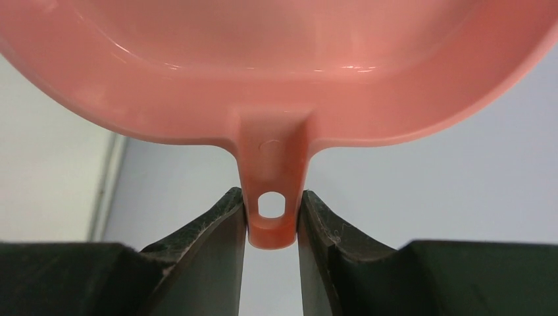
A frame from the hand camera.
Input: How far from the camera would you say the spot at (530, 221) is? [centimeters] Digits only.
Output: 49
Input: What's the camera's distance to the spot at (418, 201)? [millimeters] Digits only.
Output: 490
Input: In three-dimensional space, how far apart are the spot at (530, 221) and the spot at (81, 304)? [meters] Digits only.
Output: 0.65
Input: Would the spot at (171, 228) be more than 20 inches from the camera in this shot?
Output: no
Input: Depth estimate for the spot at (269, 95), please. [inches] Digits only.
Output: 4
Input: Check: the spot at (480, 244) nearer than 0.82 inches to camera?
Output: no
